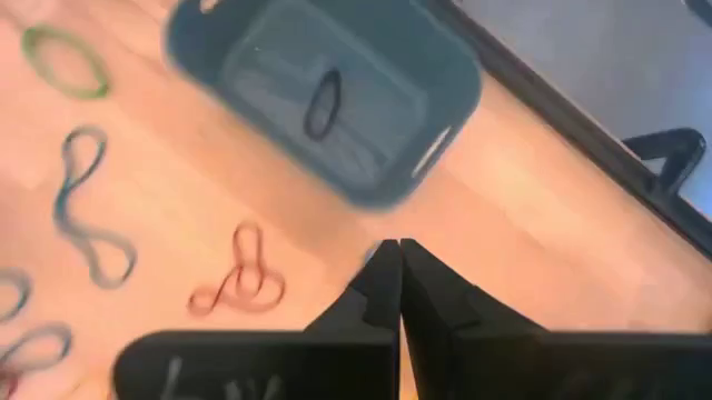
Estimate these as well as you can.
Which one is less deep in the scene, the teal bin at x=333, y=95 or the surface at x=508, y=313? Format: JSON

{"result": "surface at x=508, y=313"}

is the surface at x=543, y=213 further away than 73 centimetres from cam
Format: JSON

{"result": false}

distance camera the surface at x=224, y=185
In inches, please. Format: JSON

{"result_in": 12.1}

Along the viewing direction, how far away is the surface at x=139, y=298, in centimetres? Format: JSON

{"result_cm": 29.8}

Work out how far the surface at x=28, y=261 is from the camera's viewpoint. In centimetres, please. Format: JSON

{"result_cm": 28.6}

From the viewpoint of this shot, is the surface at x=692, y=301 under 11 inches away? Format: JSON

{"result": false}

